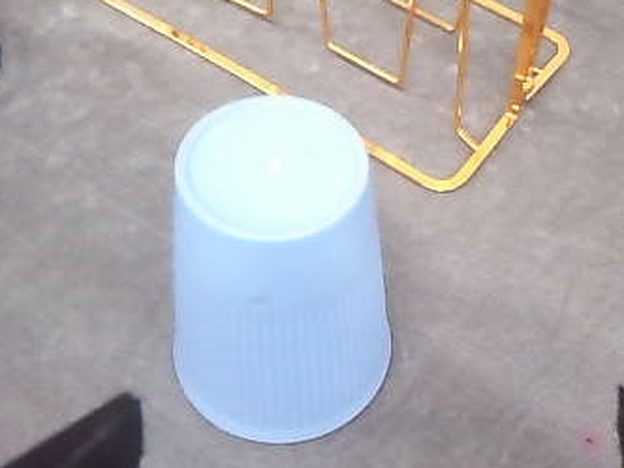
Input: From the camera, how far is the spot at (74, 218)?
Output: 37.3 cm
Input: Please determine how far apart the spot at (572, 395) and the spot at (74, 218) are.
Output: 21.9 cm
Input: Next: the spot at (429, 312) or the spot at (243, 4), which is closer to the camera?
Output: the spot at (429, 312)
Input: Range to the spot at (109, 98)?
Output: 41.5 cm
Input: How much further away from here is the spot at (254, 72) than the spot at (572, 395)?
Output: 10.3 cm
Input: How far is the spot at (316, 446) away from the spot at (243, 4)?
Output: 24.7 cm
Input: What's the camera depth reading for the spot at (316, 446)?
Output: 31.2 cm
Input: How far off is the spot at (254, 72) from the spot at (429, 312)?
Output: 15.9 cm
